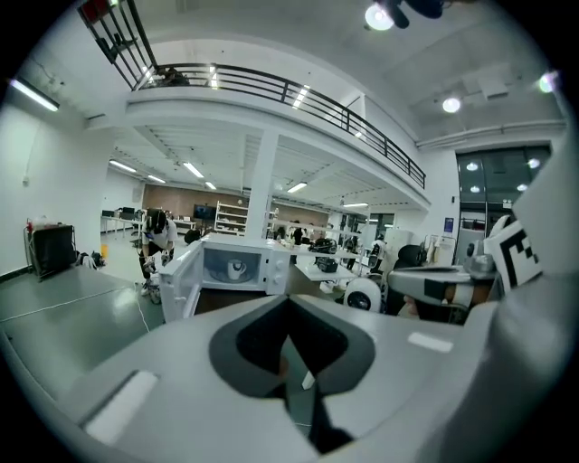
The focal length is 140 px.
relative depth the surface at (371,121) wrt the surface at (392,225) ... -2.1 metres
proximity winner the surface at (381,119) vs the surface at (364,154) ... The surface at (364,154)
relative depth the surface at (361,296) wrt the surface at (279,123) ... -0.7 metres
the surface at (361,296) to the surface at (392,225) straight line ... 5.2 metres
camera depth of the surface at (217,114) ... 1.3 metres
